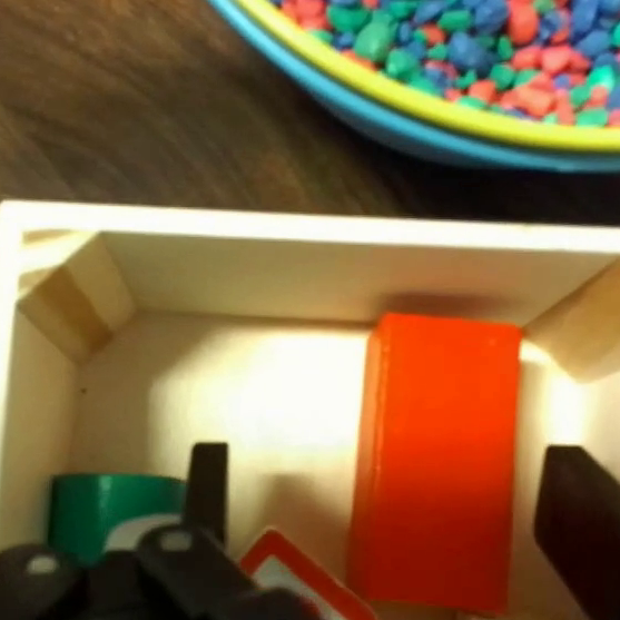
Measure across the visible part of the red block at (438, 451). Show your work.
True span ≈ 6.0 cm
Edge pixels: (424, 605), (452, 318)
Apparent span = √((452 − 424)² + (605 − 318)²) = 288 px
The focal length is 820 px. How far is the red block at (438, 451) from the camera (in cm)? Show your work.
Distance from the camera = focal length × true span ÷ apparent span = 820 × 6.0 ÷ 288 = 17.1 cm
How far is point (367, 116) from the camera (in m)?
0.145
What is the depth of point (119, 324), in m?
0.199
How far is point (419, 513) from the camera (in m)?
0.167
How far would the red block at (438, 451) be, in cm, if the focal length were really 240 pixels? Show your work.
Distance from the camera = focal length × true span ÷ apparent span = 240 × 6.0 ÷ 288 = 5.0 cm
